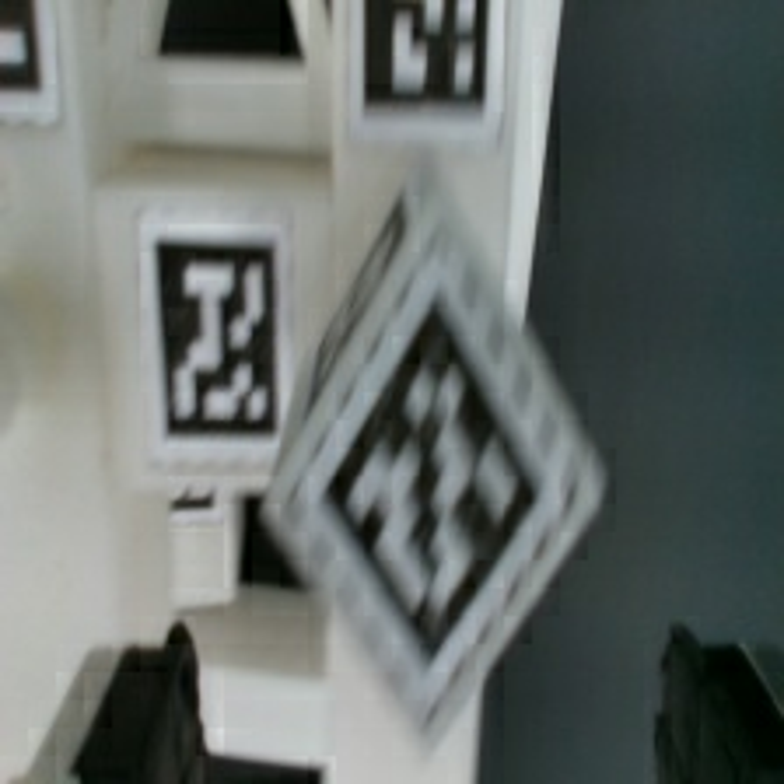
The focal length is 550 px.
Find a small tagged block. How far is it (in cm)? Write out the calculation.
Position in the image: (215, 288)
Edge pixels: (145, 344), (288, 344)
Apparent span = 288 - 145 = 143 px
Actual span ~ 2.5 cm
Distance = focal length * actual span / apparent span = 550 * 2.5 / 143 = 9.6 cm
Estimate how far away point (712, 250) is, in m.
0.198
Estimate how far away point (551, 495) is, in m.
0.069
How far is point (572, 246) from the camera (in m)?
0.196
